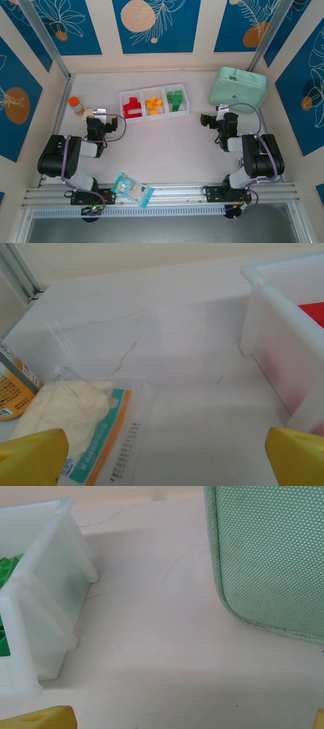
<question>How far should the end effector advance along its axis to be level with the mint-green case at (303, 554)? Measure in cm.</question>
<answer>6.9 centimeters along the approach axis.</answer>
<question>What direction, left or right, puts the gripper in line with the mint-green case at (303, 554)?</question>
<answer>The answer is right.</answer>
